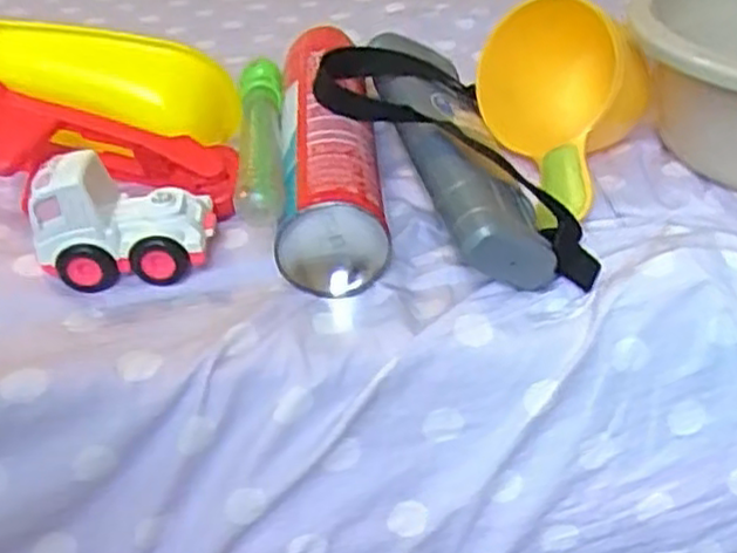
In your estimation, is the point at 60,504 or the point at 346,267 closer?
the point at 60,504

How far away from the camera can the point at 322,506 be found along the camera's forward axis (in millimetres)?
460

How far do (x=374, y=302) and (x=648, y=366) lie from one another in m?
0.157

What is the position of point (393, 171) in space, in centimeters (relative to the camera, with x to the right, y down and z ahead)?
(1.7, -7.3, 58.7)

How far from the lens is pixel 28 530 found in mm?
436

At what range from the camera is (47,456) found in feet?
1.391

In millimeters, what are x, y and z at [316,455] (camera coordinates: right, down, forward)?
(-28, 96, 453)

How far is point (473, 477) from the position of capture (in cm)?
47.1

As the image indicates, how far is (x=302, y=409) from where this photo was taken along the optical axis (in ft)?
1.455

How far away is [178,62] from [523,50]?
0.250 meters

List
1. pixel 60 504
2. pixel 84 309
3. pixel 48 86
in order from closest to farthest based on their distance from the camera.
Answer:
pixel 60 504, pixel 84 309, pixel 48 86

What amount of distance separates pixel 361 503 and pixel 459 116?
0.873 feet

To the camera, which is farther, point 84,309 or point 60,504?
point 84,309

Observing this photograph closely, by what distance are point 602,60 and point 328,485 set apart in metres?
0.391

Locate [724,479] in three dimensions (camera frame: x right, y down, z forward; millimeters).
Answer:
(210, 120, 500)

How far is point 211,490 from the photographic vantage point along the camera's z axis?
1.432 ft

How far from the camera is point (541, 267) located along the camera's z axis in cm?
47.8

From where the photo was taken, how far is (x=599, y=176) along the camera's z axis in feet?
1.927

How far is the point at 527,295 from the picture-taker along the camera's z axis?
0.480 m

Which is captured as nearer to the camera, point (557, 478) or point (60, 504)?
point (60, 504)

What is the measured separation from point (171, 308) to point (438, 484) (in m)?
0.180

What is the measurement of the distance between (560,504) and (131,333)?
259 millimetres

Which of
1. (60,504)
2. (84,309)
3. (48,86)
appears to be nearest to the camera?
(60,504)
